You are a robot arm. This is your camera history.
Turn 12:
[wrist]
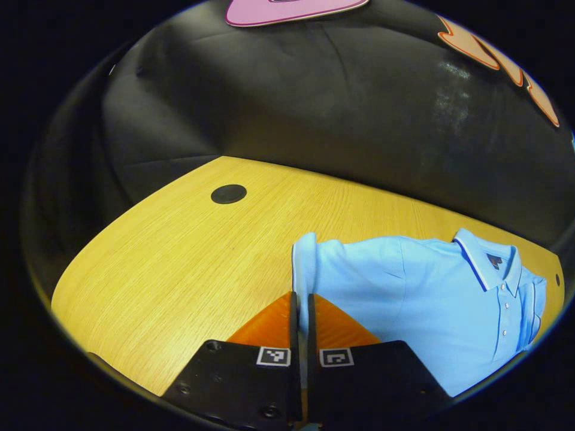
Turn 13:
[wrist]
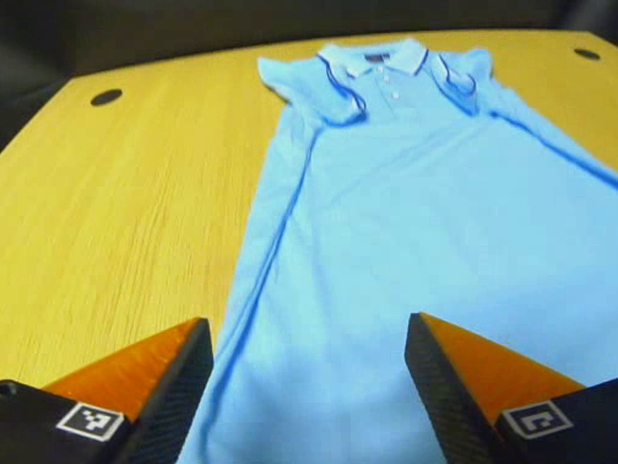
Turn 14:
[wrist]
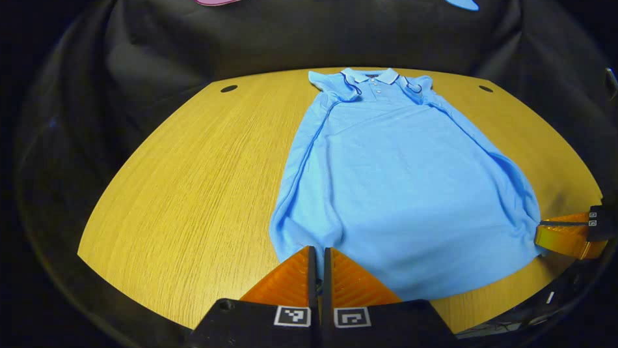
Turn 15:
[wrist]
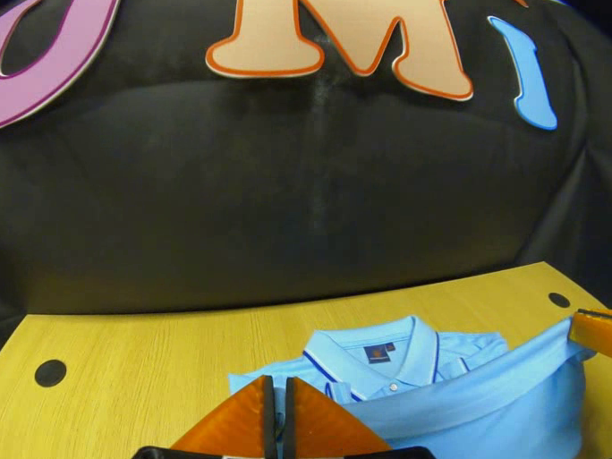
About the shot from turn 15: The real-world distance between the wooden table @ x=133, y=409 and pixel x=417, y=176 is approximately 429 millimeters.
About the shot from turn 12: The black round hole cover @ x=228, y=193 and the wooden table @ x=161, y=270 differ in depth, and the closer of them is the wooden table.
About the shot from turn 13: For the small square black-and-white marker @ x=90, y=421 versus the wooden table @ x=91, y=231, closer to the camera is the small square black-and-white marker.
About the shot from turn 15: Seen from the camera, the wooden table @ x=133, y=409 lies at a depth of 186 millimeters.
